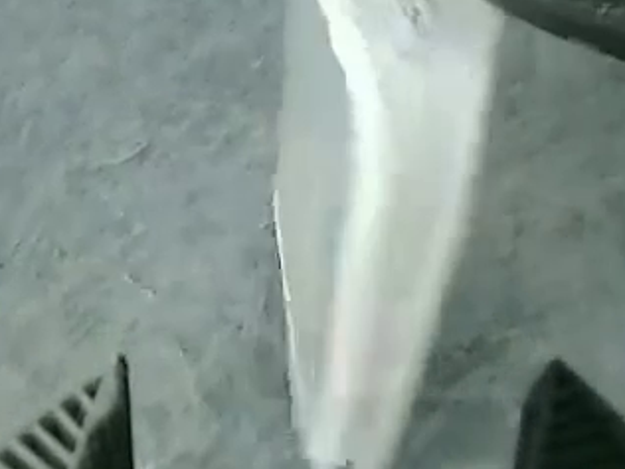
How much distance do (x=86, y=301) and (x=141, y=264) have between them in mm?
24

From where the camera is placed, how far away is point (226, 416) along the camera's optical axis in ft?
0.982

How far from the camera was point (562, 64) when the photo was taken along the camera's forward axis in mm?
331

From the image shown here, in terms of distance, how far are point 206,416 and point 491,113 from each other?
14.6cm

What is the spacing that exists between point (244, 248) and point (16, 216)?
0.092m

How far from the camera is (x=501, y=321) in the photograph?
301 mm

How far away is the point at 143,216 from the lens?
329 mm

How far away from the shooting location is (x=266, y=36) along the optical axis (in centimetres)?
35.1

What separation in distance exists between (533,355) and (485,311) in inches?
0.78

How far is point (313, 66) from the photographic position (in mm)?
340

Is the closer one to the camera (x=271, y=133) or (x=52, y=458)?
(x=52, y=458)

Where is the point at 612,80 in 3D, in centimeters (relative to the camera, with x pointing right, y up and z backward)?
(10.3, 5.4, -32.6)

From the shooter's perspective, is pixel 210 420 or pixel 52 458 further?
pixel 210 420

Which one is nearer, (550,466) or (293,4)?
(550,466)

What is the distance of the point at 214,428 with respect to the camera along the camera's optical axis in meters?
0.298

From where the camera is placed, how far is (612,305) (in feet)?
0.977

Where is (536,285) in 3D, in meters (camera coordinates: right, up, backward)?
(0.072, -0.017, -0.303)

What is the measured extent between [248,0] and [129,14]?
5.0 cm

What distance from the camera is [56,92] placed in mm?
355

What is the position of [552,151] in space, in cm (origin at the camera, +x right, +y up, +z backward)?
(8.1, 2.8, -31.9)
